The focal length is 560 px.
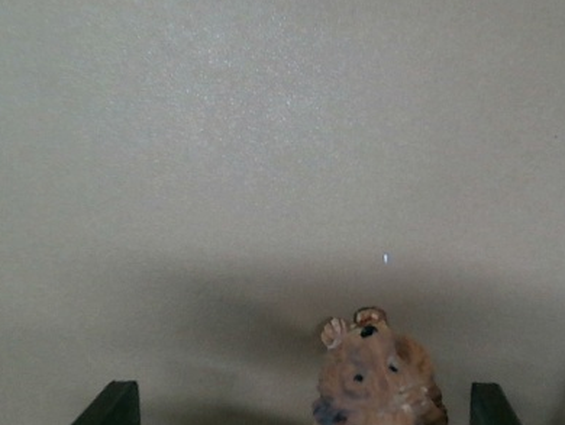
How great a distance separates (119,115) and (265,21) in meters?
0.061

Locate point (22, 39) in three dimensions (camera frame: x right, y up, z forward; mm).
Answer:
(-90, 60, 202)

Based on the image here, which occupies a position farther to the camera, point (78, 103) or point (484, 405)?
point (78, 103)

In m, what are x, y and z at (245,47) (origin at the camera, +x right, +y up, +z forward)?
(-0.013, 0.058, 0.196)

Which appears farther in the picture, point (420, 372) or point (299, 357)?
point (299, 357)

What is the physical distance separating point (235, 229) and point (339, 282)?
1.60 inches

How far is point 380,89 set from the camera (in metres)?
0.193

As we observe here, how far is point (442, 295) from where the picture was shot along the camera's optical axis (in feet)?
0.639

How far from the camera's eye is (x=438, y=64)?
7.54 inches

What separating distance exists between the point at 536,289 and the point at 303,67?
0.374 feet

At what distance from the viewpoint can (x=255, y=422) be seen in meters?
0.202

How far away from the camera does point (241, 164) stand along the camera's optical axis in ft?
0.650

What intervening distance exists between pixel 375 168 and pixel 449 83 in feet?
0.132

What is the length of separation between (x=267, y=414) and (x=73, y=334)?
0.073m

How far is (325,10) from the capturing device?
0.194 meters

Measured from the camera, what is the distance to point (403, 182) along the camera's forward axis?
194 mm

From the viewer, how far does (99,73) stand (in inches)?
7.89

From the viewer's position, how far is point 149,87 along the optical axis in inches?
7.85

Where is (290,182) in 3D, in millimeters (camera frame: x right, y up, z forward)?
(3, 11, 197)

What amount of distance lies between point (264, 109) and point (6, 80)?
3.55 inches
